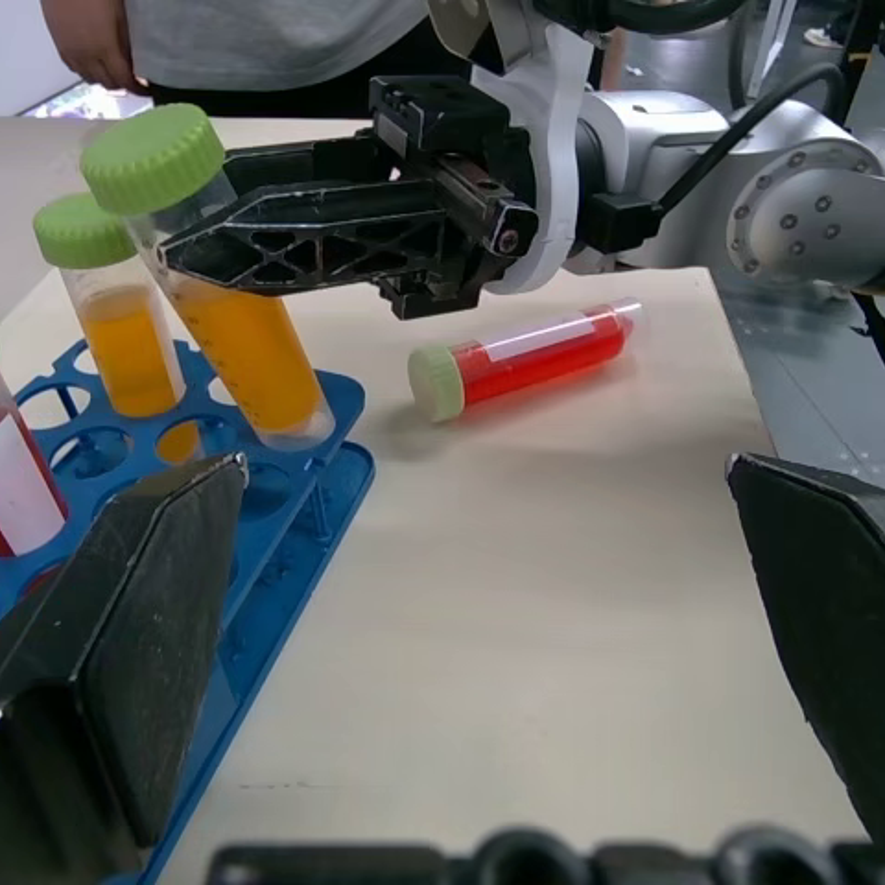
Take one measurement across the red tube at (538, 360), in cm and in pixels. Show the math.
True size ≈ 10.6 cm
Endpoints: (411, 390), (625, 341)
Apparent size = √((625 − 411)² + (390 − 341)²) = 220 px
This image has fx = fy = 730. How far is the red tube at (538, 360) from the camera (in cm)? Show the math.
Distance from the camera = focal length × true size / apparent size = 730 × 10.6 / 220 = 35.2 cm
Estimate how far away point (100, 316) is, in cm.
24.8
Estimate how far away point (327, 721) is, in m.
0.226
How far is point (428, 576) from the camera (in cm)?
26.7
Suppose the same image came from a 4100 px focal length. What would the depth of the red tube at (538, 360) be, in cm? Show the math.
Distance from the camera = focal length × true size / apparent size = 4100 × 10.6 / 220 = 197.5 cm
